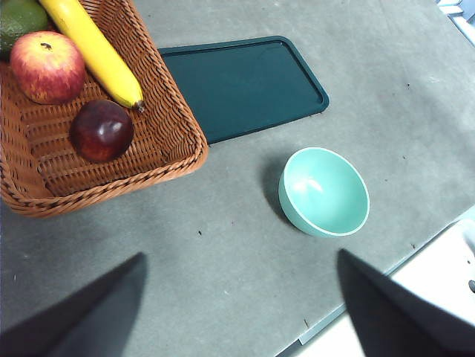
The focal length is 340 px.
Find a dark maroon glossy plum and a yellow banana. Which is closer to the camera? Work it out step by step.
Dark maroon glossy plum: at (101, 133), depth ≈ 33.0 cm
Yellow banana: at (68, 14), depth ≈ 38.3 cm
Depths: 33.0 < 38.3
Answer: dark maroon glossy plum
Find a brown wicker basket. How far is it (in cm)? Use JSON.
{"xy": [48, 181], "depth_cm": 34.6}
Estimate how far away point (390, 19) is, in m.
0.798
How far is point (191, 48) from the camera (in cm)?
51.4
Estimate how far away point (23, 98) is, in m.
0.375
